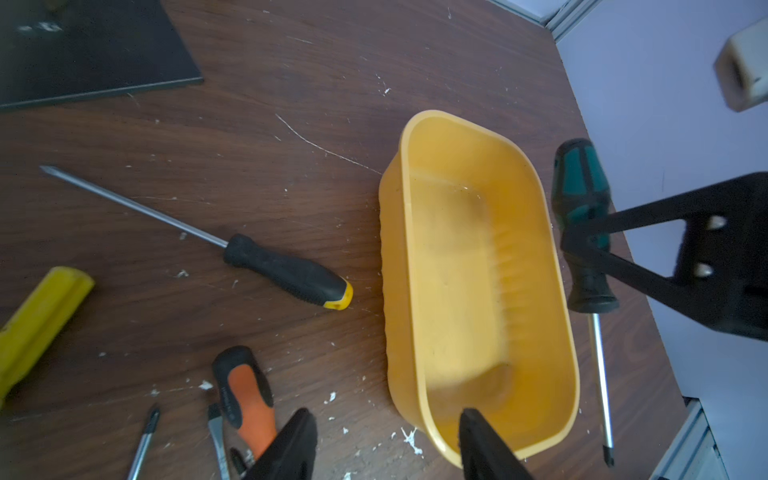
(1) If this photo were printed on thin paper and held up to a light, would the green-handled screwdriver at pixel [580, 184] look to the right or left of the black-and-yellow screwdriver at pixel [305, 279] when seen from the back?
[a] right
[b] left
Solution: b
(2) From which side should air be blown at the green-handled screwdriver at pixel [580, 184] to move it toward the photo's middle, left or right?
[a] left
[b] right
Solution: b
